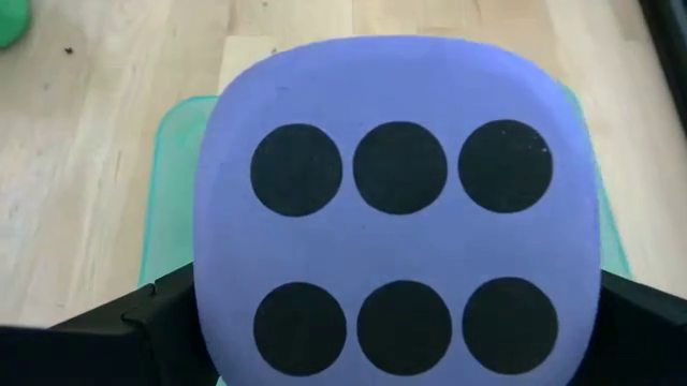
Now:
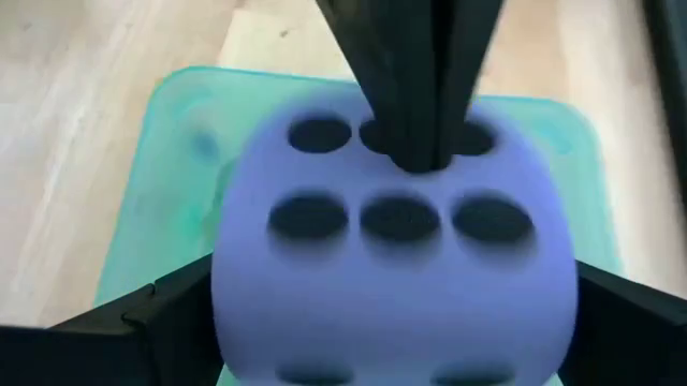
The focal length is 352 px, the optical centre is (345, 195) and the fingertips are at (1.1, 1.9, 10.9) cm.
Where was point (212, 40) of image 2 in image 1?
[209, 69]
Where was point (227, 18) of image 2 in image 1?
[221, 46]
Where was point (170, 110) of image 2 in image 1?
[175, 142]
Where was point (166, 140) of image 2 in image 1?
[178, 168]
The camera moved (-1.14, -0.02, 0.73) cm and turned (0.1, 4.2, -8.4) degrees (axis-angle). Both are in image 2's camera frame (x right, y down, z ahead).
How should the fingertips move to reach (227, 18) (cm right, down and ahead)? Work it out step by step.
In image 1: (221, 46)
Lens distortion: small, but the parallax is too slight for a reliable depth
Depth ≈ 25.6 cm
Right of the camera ≈ -8.7 cm
Down from the camera ≈ -13.0 cm
From the fingertips = (right, down, depth) - fingertips = (-8.7, -13.0, 25.6) - (1.1, 1.9, 10.9) = (-9.8, -14.9, 14.7) cm
Between the fingers? no
